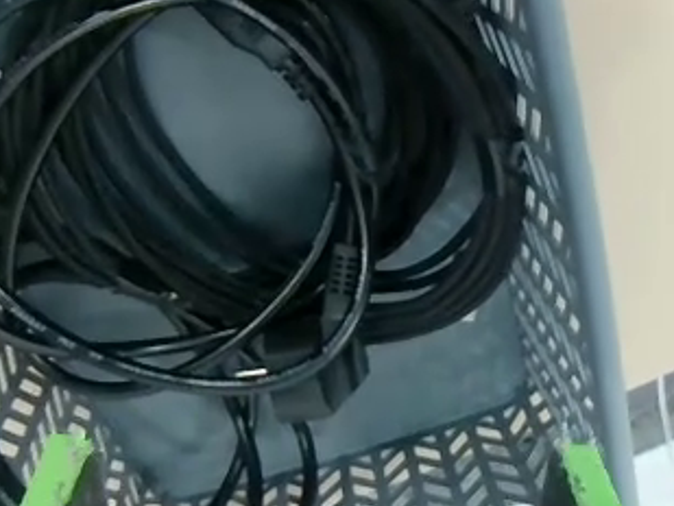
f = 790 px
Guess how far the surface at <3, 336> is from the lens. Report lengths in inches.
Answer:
10 in
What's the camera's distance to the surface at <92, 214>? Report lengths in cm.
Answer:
30 cm
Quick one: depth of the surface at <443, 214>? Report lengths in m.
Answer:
0.33 m
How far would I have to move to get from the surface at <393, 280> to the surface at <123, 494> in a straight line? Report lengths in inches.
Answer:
7 in
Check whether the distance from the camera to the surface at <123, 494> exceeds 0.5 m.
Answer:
no
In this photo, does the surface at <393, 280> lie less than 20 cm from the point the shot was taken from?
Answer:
no
